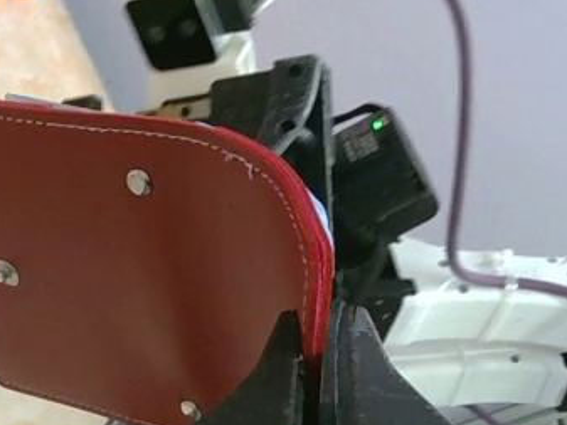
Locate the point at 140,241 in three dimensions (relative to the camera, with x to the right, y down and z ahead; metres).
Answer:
(-0.034, 0.007, 0.179)

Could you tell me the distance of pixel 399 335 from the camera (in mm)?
473

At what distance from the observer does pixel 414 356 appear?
51.8cm

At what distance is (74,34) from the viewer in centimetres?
76.3

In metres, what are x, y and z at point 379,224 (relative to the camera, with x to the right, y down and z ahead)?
(0.055, 0.007, 0.413)

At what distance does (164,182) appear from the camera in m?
0.166

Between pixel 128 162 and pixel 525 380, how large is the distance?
1.479 ft

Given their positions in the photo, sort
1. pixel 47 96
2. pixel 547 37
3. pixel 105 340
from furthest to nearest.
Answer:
pixel 547 37, pixel 47 96, pixel 105 340

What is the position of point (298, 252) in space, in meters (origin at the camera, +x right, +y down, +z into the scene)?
(0.003, 0.008, 0.143)

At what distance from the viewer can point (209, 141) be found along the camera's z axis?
0.504ft

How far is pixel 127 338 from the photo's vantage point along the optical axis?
0.199m

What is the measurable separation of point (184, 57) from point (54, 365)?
0.201 m

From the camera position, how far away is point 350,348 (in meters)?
0.121

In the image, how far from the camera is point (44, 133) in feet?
0.575

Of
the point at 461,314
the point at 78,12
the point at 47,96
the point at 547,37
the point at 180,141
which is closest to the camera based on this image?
the point at 180,141

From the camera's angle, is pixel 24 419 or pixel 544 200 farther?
pixel 544 200

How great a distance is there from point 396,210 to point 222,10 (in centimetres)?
14.2

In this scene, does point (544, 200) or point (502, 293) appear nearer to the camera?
point (502, 293)

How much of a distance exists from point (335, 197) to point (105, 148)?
9.59 inches

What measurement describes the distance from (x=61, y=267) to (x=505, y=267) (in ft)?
1.229

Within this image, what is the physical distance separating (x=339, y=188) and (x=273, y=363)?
0.963ft

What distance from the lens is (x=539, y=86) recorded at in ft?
2.537

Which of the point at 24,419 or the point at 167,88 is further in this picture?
the point at 24,419
